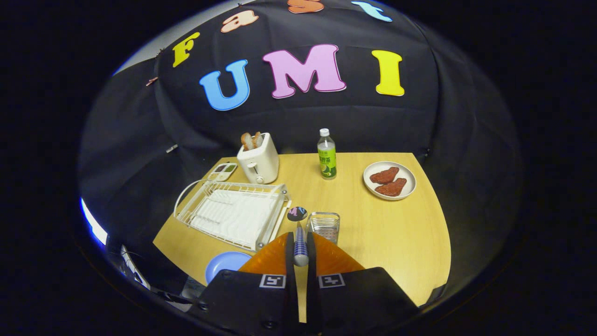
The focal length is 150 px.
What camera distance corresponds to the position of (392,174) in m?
0.473

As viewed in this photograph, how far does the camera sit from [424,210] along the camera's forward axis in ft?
1.126

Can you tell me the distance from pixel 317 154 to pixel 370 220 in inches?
17.25

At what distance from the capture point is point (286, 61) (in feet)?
1.608

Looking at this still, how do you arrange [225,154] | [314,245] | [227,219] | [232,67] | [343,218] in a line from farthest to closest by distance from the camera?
[225,154], [232,67], [227,219], [343,218], [314,245]

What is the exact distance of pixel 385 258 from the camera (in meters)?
0.271

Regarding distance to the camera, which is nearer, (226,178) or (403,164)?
(403,164)

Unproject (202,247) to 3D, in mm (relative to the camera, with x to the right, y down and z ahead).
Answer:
(-337, 283, 374)

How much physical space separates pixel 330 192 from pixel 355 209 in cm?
11.2

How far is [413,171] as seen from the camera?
0.483m

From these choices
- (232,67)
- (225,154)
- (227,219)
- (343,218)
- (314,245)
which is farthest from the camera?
(225,154)

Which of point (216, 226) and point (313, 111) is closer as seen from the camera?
point (216, 226)

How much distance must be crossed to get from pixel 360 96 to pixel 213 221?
0.838 m

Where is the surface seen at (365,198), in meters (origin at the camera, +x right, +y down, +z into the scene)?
(0.195, 0.087, 0.443)

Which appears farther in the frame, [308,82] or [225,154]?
[225,154]

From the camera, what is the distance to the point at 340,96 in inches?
22.97

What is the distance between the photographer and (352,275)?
0.207 feet

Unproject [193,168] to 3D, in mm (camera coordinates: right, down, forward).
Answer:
(-820, -51, 935)

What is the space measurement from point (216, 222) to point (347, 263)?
52.0cm

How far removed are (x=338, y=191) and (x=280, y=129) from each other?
47.4 centimetres

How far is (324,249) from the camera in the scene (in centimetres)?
10.7

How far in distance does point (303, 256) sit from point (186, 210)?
594 millimetres

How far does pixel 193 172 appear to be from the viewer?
944 mm
